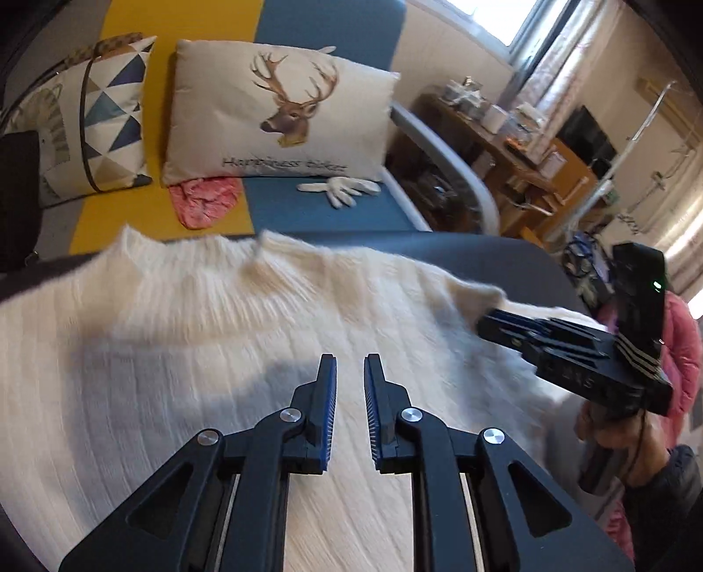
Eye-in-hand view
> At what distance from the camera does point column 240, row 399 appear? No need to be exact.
The camera sees point column 240, row 399 at a depth of 13 centimeters.
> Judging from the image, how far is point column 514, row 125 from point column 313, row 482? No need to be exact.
The distance of point column 514, row 125 from point column 313, row 482 is about 129 centimeters.
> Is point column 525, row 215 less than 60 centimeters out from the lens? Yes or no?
no
